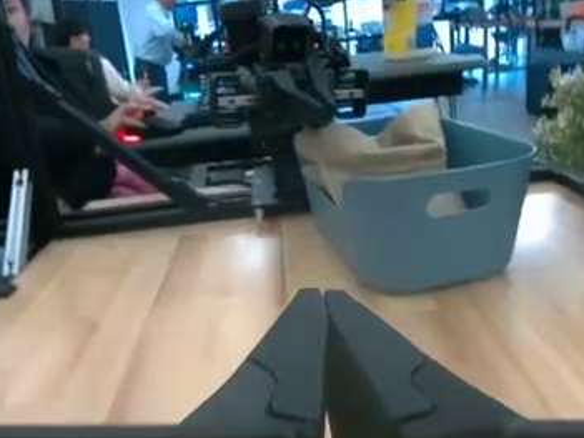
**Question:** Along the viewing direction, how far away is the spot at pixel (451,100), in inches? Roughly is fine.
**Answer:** roughly 42in

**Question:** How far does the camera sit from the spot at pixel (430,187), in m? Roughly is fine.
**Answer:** roughly 0.46m

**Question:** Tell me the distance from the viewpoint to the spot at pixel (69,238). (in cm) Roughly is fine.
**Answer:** roughly 77cm

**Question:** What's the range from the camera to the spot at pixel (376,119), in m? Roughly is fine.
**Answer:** roughly 0.71m

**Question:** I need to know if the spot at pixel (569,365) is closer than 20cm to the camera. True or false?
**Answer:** false

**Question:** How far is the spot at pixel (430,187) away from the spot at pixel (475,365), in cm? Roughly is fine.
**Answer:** roughly 15cm

